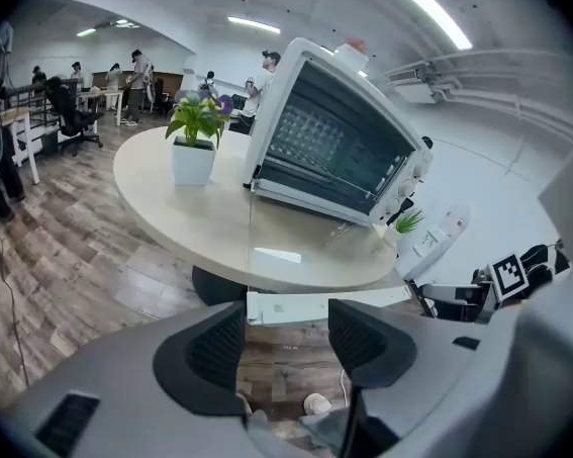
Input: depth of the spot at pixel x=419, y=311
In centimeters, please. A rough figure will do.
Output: Somewhere near 148 cm.
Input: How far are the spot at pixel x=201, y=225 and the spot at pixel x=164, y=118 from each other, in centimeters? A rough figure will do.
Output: About 498 cm, straight-line.
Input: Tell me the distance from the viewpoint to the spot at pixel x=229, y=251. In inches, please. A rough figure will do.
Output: It's 7 in away.
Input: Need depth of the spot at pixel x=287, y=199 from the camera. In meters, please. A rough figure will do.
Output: About 0.28 m.
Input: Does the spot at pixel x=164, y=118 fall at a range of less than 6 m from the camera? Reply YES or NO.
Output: YES.
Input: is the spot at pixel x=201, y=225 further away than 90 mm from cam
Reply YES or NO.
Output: YES.
